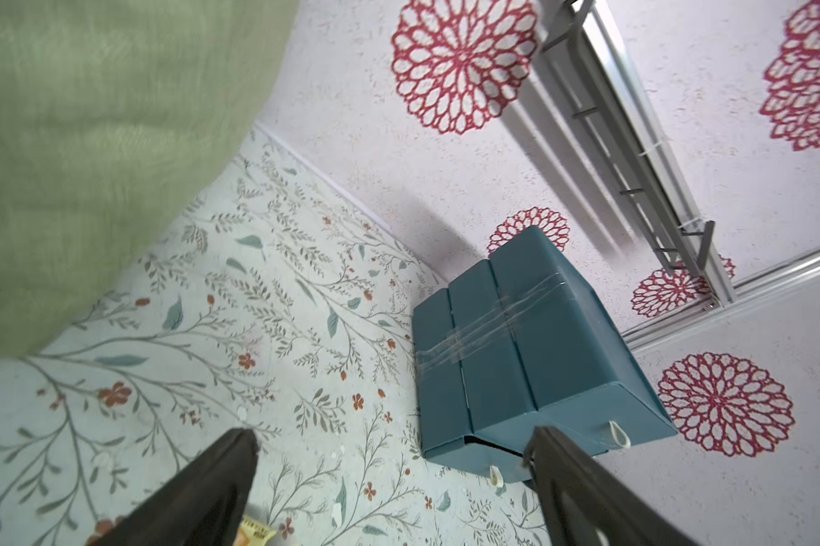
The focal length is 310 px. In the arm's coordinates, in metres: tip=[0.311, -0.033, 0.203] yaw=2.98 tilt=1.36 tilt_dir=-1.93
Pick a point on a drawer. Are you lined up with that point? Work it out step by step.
Drawer: pixel (520, 359)
Spot straight below the gripper: (189, 532)
Gap right in the picture ~ 0.217 m
Gap up in the picture ~ 0.141 m
Picture right, in the arm's axes = (cos(yaw), sin(yaw)) = (cos(2.98), sin(2.98)) = (-0.987, 0.161)
Picture up, in the arm's axes = (-sin(yaw), cos(yaw)) = (-0.161, -0.987)
Move = gap right * picture right + gap up * picture up = 0.217 * (-0.987, 0.161) + 0.141 * (-0.161, -0.987) = (-0.237, -0.104) m
Target = tip + move = (0.311, -0.033) + (-0.237, -0.104) = (0.074, -0.137) m
Length of the move = sqrt((-0.237)**2 + (-0.104)**2) = 0.259 m
Lined up (within 0.02 m)? 0.259 >= 0.02, so no
